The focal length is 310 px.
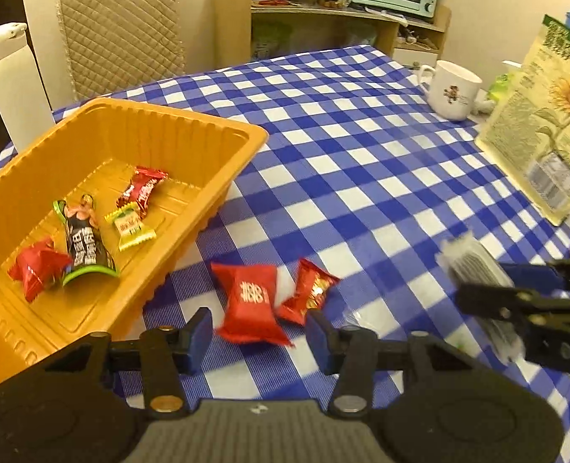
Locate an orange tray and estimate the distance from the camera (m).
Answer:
(191, 120), 0.251 m

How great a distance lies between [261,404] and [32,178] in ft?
0.974

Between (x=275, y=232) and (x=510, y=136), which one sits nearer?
(x=275, y=232)

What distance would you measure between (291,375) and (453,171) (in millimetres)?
314

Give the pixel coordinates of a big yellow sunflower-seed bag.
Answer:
(548, 132)

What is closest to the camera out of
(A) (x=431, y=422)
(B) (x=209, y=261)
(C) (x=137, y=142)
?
(A) (x=431, y=422)

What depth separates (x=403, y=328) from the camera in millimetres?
209

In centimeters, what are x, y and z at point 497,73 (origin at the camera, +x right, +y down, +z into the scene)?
(83.7, -60.9, 88.7)

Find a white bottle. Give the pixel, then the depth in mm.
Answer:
(13,86), 232 mm

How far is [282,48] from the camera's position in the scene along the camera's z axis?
120.7cm

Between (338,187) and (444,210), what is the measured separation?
115mm

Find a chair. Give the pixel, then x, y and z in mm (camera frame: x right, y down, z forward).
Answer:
(124,27), at (-521, -696, 786)

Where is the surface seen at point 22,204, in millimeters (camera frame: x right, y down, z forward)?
(-243, -27, 216)

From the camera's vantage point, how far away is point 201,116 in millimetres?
253

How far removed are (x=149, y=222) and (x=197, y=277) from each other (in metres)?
0.073

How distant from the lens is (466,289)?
156mm

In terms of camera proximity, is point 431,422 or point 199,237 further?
point 199,237

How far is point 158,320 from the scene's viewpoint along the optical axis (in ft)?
0.638

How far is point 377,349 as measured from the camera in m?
0.088

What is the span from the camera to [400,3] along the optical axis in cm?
94.6

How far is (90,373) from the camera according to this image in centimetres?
6.3

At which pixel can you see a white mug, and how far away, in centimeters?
(453,90), 40.6 centimeters
